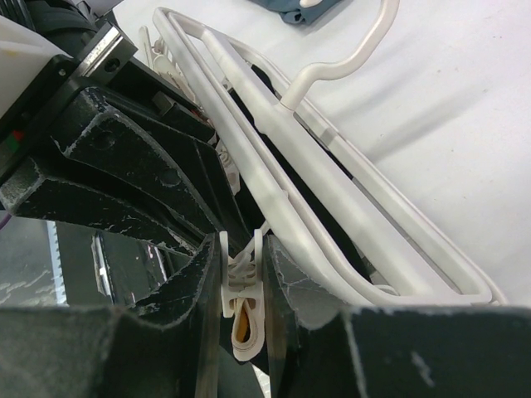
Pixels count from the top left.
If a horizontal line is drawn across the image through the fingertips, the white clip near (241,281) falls below it.
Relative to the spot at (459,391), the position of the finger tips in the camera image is higher.
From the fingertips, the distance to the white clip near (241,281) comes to 1.8 centimetres.
